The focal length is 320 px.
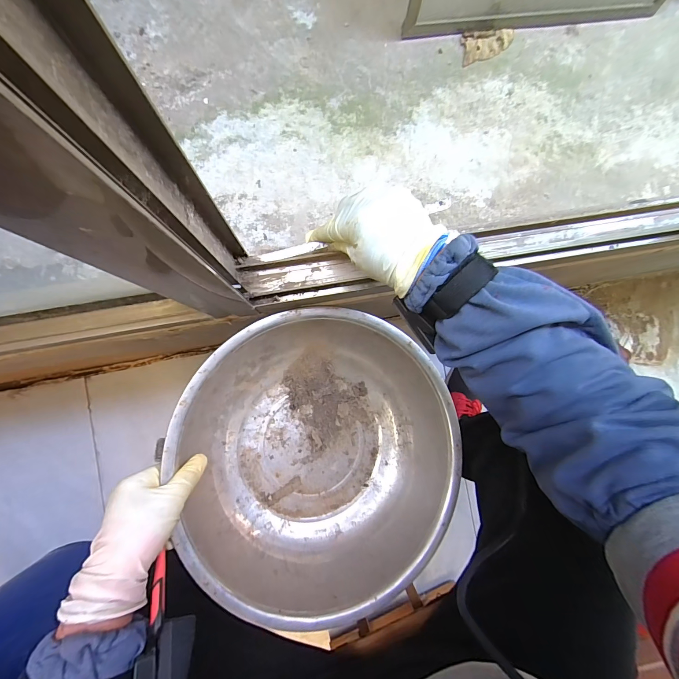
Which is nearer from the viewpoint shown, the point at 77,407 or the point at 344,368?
the point at 344,368

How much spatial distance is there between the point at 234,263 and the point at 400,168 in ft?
1.981

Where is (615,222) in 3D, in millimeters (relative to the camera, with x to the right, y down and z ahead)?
(359, -152, 421)

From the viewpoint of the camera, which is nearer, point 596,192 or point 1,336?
point 1,336

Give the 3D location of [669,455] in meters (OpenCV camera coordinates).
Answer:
(0.210, 0.074, 0.206)

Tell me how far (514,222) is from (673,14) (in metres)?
1.085

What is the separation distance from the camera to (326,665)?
396 mm

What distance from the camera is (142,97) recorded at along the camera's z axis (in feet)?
0.491

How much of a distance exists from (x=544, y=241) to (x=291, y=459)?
44.4 centimetres

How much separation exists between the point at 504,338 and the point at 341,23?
3.096 ft

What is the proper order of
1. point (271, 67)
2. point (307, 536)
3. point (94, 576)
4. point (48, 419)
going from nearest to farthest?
point (94, 576) < point (307, 536) < point (48, 419) < point (271, 67)

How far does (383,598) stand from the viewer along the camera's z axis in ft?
1.206

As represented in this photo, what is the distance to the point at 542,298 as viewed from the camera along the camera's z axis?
25.3 cm

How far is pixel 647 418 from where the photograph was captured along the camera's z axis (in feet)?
0.717

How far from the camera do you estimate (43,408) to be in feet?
2.267

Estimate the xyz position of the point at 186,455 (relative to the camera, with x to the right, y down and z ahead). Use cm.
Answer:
(-16.6, 12.7, 35.3)

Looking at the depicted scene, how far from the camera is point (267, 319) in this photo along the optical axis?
0.378m

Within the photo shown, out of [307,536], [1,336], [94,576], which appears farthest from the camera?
[307,536]

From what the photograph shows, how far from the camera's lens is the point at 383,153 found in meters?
0.792

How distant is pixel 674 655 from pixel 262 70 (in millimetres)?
1069

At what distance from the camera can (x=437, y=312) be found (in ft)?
0.938

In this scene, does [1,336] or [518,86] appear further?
[518,86]

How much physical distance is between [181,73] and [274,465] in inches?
35.11
